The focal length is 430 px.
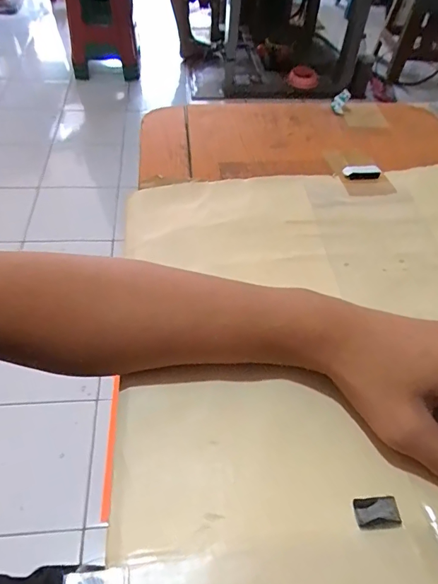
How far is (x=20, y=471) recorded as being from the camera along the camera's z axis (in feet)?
3.41

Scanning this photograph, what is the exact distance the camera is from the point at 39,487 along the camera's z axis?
1027 mm

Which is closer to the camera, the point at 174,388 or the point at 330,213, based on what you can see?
the point at 174,388

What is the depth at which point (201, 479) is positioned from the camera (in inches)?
9.01

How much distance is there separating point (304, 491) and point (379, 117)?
0.44m

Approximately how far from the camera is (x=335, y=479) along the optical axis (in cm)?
22.7

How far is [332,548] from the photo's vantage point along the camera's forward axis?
20.8cm

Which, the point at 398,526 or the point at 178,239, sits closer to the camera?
the point at 398,526

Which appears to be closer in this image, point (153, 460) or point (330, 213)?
point (153, 460)

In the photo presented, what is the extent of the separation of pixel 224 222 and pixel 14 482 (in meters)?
0.97

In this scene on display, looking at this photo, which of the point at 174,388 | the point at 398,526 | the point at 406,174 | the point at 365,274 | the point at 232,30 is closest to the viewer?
the point at 398,526

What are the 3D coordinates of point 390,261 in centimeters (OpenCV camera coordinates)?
(13.6, -2.4, 34.3)

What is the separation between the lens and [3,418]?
1116 mm

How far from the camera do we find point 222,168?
42.1 cm

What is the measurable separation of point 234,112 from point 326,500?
430 millimetres

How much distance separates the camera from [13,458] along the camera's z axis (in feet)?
3.46

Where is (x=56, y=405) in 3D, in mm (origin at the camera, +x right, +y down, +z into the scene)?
(-427, 299, 1138)

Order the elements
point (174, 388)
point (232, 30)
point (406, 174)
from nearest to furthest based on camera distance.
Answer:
point (174, 388)
point (406, 174)
point (232, 30)

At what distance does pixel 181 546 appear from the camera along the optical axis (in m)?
0.21

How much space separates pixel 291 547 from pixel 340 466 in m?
0.05

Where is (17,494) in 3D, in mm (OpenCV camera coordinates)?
(-473, 474, 1012)

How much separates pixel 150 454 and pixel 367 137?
412mm

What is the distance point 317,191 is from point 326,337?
0.20m
